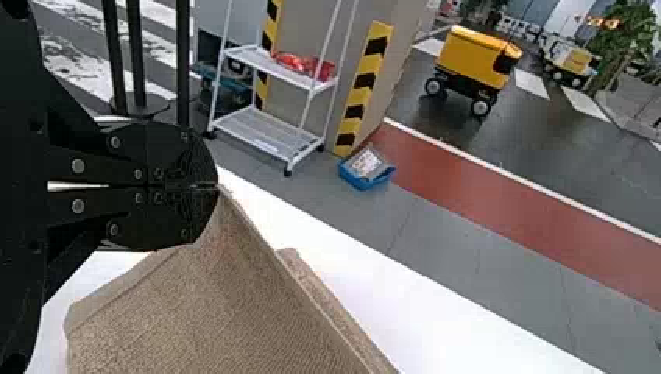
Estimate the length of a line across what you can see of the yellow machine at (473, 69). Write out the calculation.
True size ≈ 69.8 cm
Edge pixels: (440, 54), (504, 84)
Apparent size = √((504 - 440)² + (84 - 54)²) = 71 px
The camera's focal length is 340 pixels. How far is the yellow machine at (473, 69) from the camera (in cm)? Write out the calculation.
Distance from the camera = focal length · true size / apparent size = 340 · 69.8 / 71 = 334.3 cm
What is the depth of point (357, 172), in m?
1.880
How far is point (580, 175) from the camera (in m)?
2.987
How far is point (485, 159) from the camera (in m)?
2.713
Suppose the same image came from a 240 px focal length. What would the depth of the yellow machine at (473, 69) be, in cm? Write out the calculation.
Distance from the camera = focal length · true size / apparent size = 240 · 69.8 / 71 = 235.9 cm
